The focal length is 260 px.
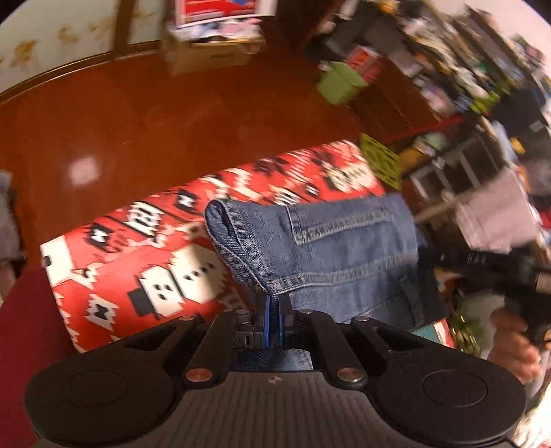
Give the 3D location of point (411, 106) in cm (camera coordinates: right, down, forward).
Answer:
(85.6, -84.9, 128.7)

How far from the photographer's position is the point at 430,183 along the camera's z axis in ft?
5.23

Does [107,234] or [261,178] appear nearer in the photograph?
[107,234]

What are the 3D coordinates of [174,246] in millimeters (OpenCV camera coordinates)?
(-110, 5, 263)

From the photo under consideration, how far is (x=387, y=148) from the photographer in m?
1.46

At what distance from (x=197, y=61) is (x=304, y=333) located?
52.58 inches

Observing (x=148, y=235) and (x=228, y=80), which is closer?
(x=148, y=235)

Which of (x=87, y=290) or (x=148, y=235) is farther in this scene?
(x=148, y=235)

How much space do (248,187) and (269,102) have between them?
110.6cm

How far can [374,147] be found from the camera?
140.5cm

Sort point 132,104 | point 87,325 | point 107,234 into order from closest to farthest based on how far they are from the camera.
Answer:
point 87,325
point 107,234
point 132,104

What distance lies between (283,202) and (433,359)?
1.016 feet

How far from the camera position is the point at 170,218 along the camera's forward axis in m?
0.27

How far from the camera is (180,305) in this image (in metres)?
0.25

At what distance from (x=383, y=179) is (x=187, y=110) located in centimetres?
108.3

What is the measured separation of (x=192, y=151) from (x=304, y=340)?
0.97 m

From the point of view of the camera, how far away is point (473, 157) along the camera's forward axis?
1.28 m

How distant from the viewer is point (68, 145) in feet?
2.23

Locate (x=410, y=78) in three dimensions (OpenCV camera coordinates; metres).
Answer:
(0.859, -1.036, 1.223)

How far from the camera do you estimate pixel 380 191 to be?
1.602 ft

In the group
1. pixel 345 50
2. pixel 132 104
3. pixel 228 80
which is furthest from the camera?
pixel 345 50

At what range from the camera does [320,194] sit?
1.296 feet

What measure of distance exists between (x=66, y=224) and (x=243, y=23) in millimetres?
1209
